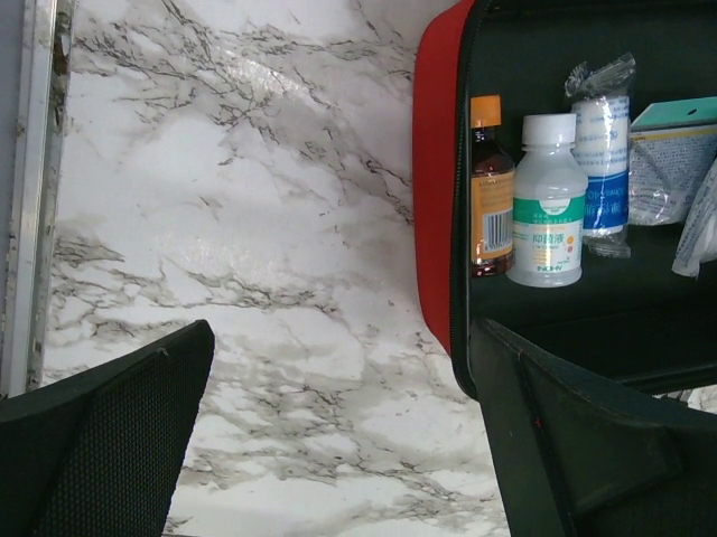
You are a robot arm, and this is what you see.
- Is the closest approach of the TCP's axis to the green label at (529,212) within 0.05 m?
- no
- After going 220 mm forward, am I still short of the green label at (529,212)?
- no
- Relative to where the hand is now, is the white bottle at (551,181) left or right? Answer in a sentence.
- With respect to the fingers, the white bottle at (551,181) is located on the right.
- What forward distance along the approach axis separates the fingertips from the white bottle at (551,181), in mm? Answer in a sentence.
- Moving straight along its axis, the tool tip reaches the level of the white bottle at (551,181) after 117 mm.
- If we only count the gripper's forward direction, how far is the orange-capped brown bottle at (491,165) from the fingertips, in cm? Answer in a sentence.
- The gripper's remaining advance to be level with the orange-capped brown bottle at (491,165) is 11.8 cm.
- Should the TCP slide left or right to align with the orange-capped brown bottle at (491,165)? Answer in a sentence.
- From the hand's current position, the orange-capped brown bottle at (491,165) is to the right.
